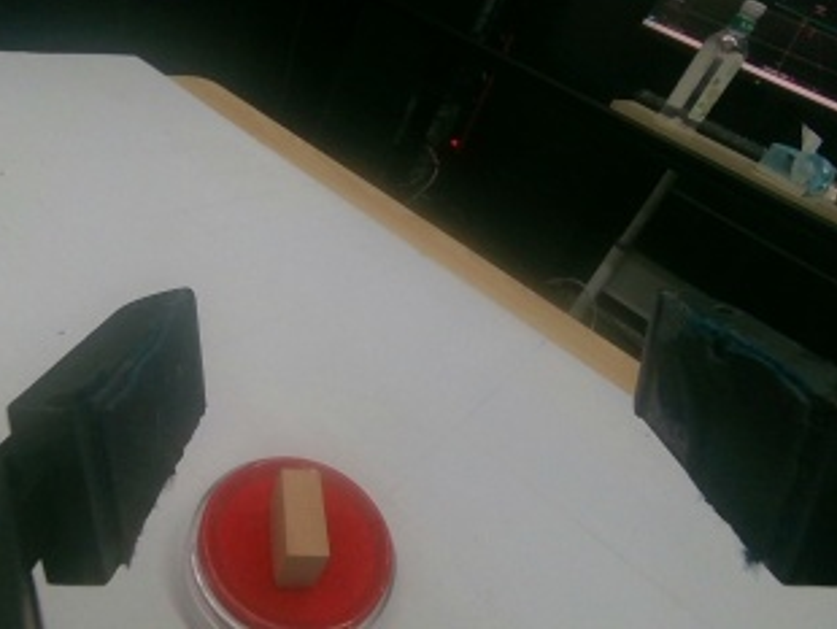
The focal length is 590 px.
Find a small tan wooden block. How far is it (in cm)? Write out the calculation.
Pixel: (301, 549)
Edge pixels: (299, 471), (299, 587)
Apparent size = 587 - 471 = 116 px
Actual size ~ 3.9 cm
Distance = focal length * actual size / apparent size = 590 * 3.9 / 116 = 19.8 cm
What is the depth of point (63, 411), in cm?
6.2
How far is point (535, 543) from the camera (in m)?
0.281
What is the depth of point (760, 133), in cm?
140.4
